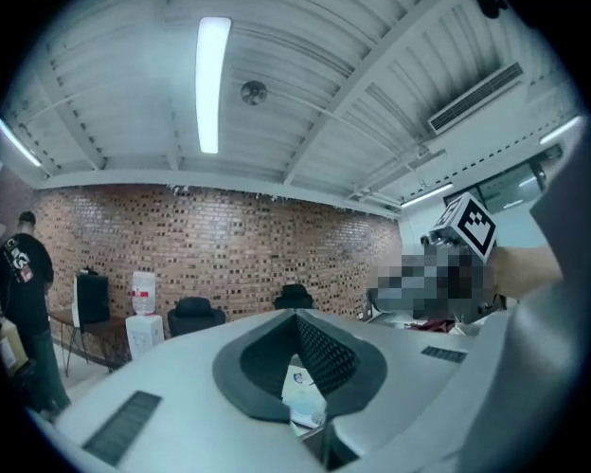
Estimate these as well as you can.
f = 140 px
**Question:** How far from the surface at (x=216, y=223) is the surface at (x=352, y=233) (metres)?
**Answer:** ~3.164 m

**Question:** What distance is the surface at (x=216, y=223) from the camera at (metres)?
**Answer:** I'd say 2.344 m.

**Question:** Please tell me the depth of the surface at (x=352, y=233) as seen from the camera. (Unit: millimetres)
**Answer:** 3581 mm, roughly.

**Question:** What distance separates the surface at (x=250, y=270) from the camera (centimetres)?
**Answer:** I'd estimate 236.6 cm.

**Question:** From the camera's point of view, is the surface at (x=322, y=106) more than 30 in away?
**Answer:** Yes

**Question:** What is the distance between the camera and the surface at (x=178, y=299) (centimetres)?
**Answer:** Roughly 180.0 cm from the viewpoint.

